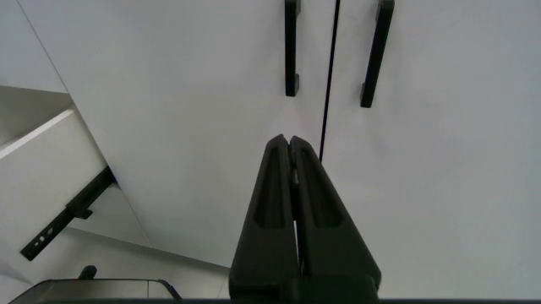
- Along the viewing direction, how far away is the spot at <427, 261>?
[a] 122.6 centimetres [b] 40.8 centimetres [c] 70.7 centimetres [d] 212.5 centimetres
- b
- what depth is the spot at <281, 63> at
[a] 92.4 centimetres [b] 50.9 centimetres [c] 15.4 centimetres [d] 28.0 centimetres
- d
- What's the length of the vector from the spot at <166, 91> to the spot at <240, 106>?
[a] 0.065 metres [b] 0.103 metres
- b
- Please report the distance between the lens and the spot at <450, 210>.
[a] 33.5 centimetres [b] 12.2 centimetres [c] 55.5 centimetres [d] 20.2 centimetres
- a
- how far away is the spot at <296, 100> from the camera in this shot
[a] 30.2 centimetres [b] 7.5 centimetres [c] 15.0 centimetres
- a
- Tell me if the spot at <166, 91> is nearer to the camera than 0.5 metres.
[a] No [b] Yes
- b
